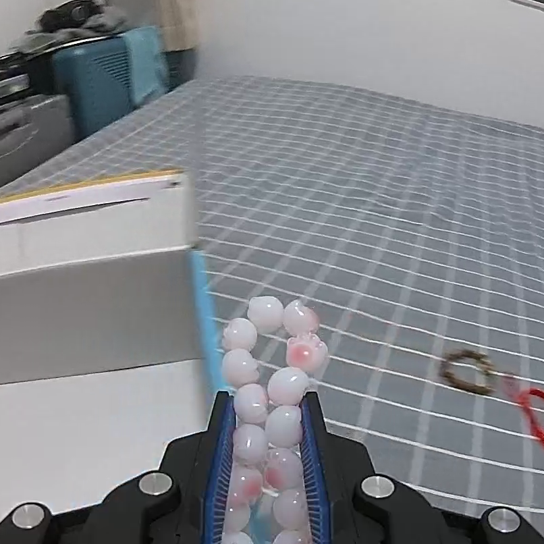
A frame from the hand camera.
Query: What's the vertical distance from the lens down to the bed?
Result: It's 27.9cm up.
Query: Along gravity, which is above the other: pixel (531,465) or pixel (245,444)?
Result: Pixel (245,444) is higher.
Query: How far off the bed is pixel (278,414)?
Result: Its height is 18.1cm.
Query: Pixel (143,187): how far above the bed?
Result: It's 7.8cm up.
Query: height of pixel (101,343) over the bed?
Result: Its height is 4.3cm.
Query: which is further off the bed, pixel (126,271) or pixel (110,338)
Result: Pixel (126,271) is higher.
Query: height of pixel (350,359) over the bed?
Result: Its height is 0.0cm.
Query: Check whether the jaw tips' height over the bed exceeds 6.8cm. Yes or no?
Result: Yes
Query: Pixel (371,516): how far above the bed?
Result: Its height is 20.6cm.
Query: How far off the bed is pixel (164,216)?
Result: Its height is 4.4cm.
